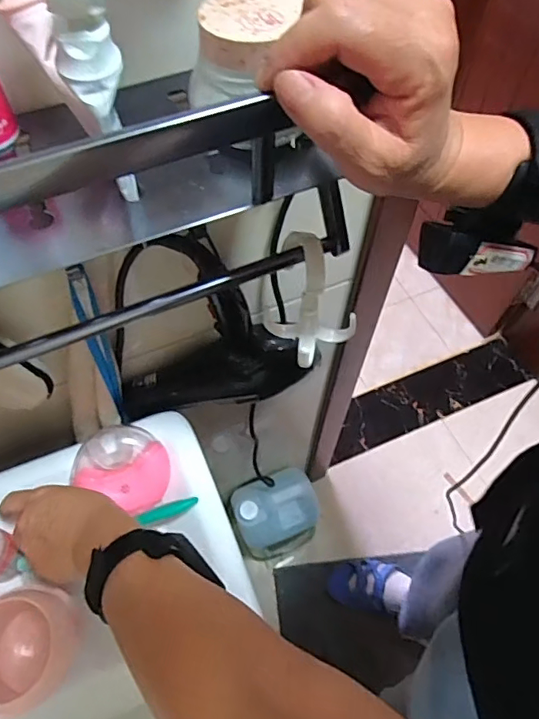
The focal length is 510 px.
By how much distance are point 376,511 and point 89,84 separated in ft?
4.366

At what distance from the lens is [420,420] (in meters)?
1.508

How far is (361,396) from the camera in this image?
1531mm

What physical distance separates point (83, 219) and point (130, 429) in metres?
0.334

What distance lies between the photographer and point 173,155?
0.221 meters

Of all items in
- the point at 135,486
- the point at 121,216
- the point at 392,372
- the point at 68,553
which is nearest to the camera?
the point at 121,216

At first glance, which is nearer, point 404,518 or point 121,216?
point 121,216

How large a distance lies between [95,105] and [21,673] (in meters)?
0.509

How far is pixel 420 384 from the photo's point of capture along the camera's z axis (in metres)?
1.577

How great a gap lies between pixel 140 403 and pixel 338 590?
83.8cm

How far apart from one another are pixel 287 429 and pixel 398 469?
43.4cm

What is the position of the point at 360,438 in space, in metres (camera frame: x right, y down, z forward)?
(0.255, 0.219, 1.474)

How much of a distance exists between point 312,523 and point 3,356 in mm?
946

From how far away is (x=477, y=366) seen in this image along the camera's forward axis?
161.8cm

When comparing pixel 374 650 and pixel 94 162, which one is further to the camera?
pixel 374 650

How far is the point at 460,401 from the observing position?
5.086 ft

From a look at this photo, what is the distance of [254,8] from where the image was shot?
0.825 feet

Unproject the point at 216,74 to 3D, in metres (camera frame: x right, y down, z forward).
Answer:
(-0.028, -0.148, 0.257)

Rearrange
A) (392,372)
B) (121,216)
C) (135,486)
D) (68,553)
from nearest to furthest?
(121,216) → (68,553) → (135,486) → (392,372)

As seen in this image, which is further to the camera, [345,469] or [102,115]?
[345,469]

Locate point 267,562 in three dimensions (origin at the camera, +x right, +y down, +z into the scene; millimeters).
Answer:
(-8, 498, 1304)

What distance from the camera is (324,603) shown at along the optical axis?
1.243 m

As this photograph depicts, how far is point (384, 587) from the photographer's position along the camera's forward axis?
1235mm
